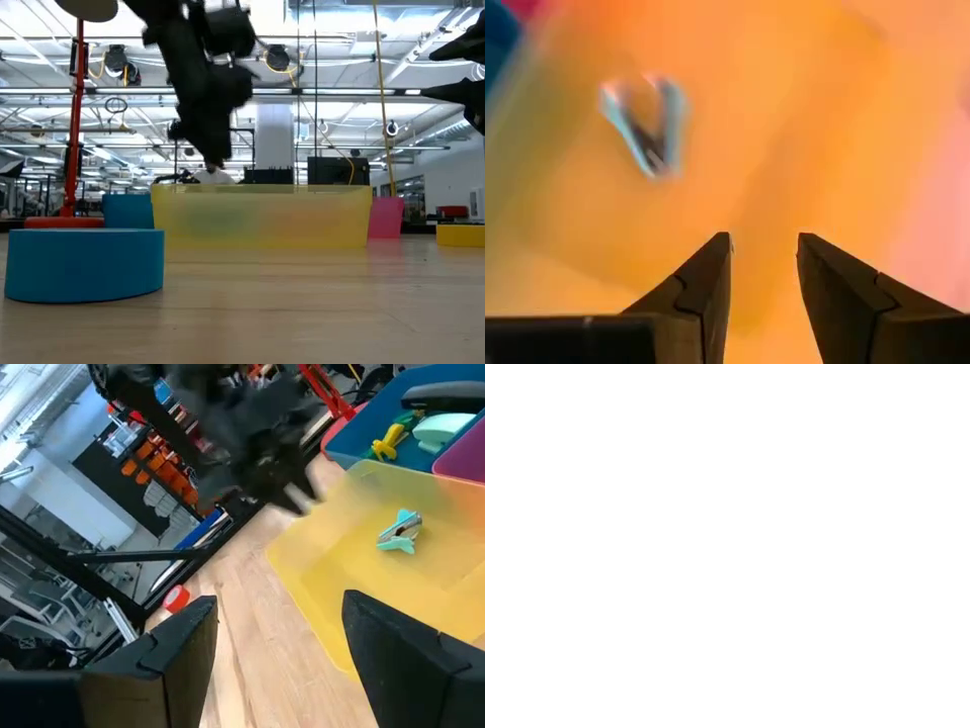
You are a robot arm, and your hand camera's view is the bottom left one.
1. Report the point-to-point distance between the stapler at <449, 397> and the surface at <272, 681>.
0.409 m
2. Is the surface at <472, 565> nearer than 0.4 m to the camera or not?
yes
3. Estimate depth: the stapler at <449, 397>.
0.398 m
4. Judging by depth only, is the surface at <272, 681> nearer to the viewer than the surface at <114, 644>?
yes
